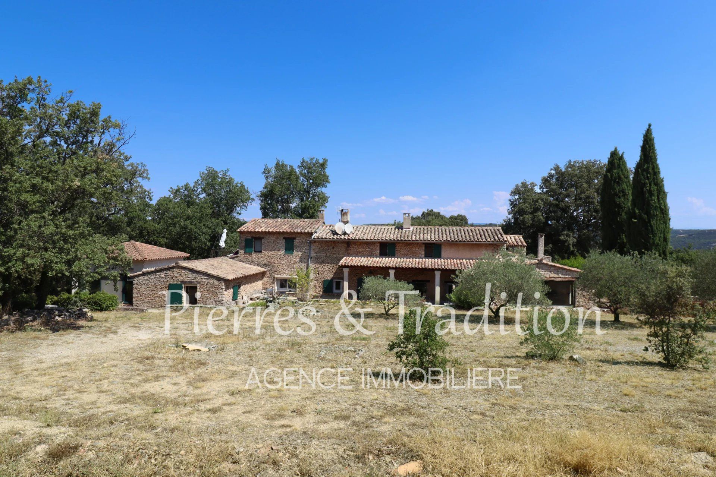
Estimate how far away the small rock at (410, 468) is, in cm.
587.5
